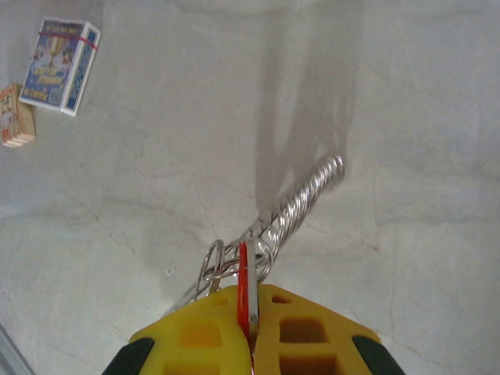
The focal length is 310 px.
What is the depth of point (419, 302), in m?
0.198
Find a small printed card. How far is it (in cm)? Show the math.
Location: (66, 44)
Edge pixels: (47, 107), (74, 20)
Size in the image = √((74 − 47)² + (107 − 20)²) = 91 px
Physical size ≈ 8.7 cm
Depth = focal length × physical size ÷ size in the image = 310 × 8.7 ÷ 91 = 29.6 cm
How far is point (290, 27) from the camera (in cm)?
24.5
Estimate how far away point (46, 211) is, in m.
0.299
